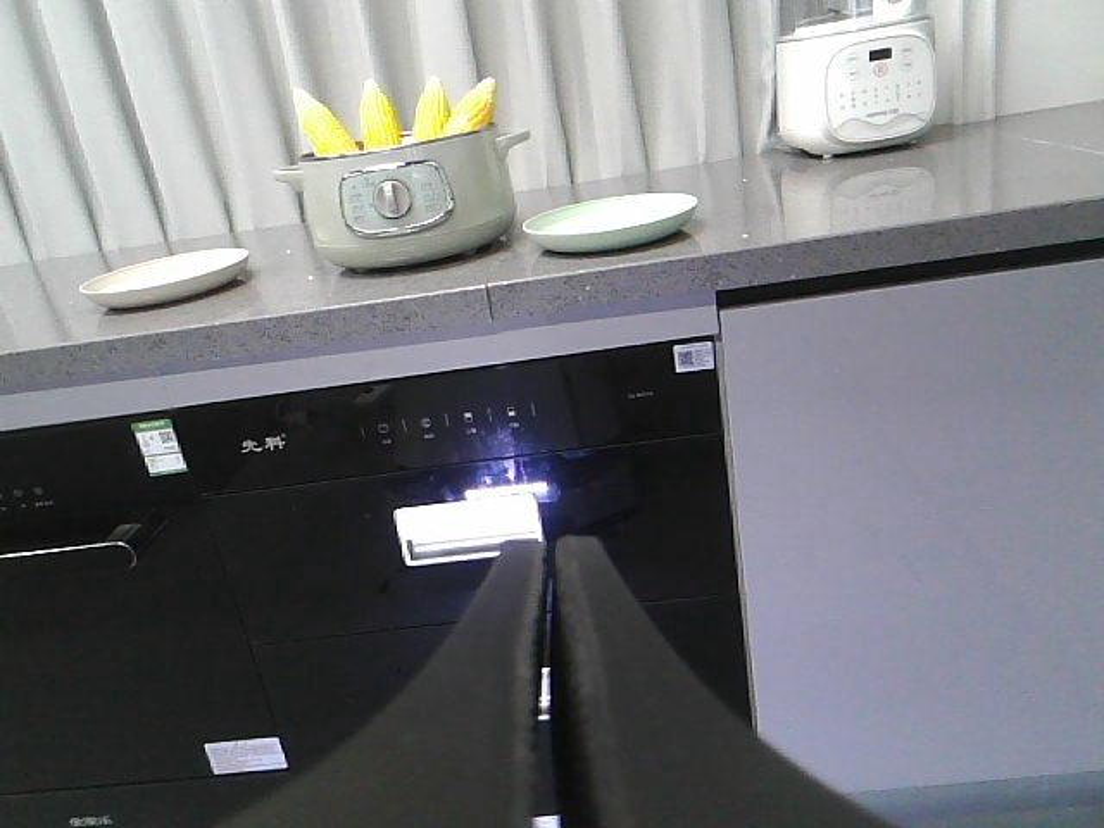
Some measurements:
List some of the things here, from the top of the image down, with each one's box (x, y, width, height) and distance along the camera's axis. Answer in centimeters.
- yellow corn cob: [412, 76, 38, 65], 108.1 cm
- yellow corn cob: [442, 78, 53, 57], 101.8 cm
- yellow corn cob: [361, 79, 41, 71], 107.4 cm
- yellow corn cob: [293, 88, 66, 67], 101.9 cm
- gray slow cooker pot: [274, 126, 256, 143], 93.4 cm
- white plate: [523, 193, 176, 59], 100.8 cm
- white plate: [79, 248, 169, 61], 111.6 cm

